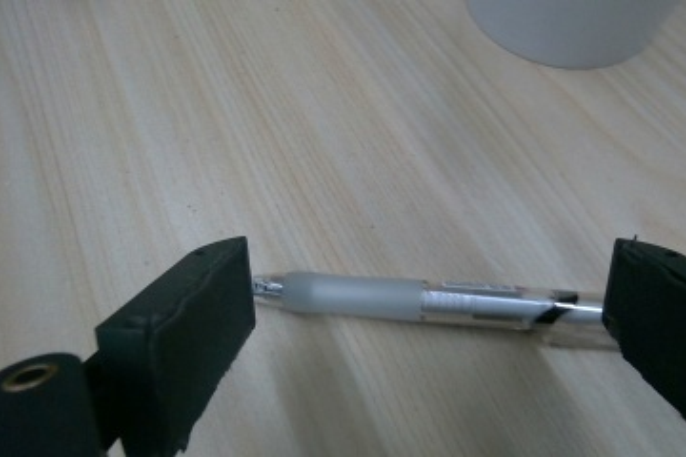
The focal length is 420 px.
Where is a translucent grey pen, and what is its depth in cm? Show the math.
Pixel: (462, 303)
Edge pixels: (428, 322), (431, 283)
Span in the image = √((431 − 428)² + (322 − 283)²) = 39 px
Physical span ≈ 1.1 cm
Distance = focal length × physical span ÷ span in the image = 420 × 1.1 ÷ 39 = 11.8 cm
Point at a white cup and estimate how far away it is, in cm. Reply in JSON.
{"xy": [568, 33], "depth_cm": 14.6}
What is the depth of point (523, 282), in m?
0.127
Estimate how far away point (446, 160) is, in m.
0.143
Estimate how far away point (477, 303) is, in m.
0.116
